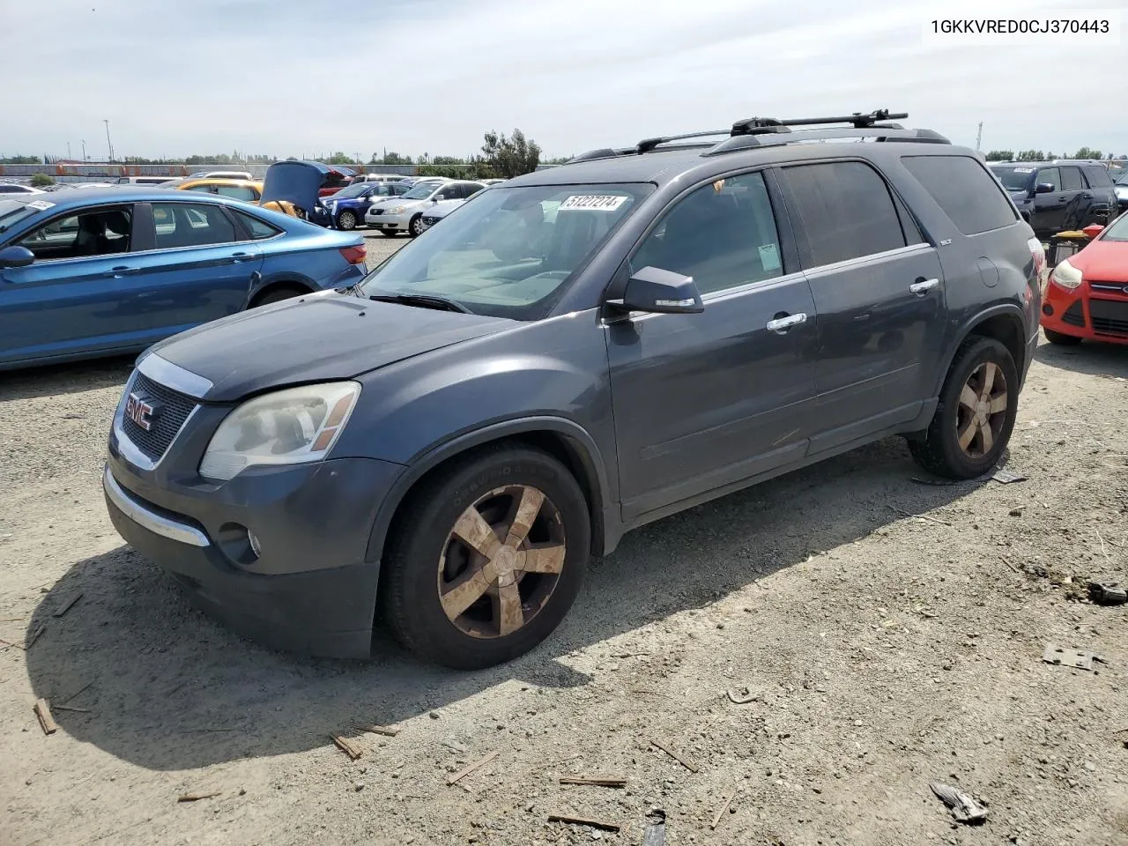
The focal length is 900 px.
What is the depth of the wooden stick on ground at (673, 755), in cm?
274.8
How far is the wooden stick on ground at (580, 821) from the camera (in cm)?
249.2
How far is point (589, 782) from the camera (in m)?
2.641
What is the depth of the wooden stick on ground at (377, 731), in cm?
290.6
